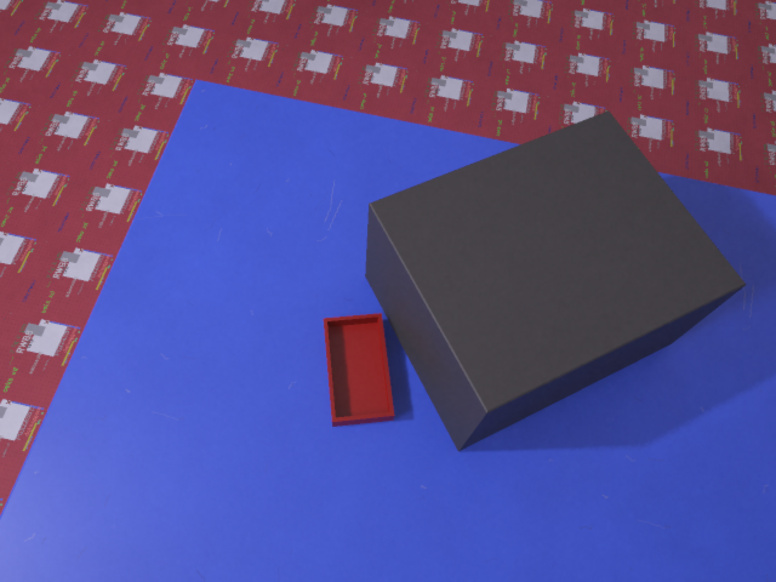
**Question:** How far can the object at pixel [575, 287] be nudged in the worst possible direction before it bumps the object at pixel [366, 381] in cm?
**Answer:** 0.4

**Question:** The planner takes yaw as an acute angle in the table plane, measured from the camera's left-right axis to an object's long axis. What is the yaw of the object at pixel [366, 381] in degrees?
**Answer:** 83

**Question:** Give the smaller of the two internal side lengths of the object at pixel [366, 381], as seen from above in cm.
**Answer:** 3.4

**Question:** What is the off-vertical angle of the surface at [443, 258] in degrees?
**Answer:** 90

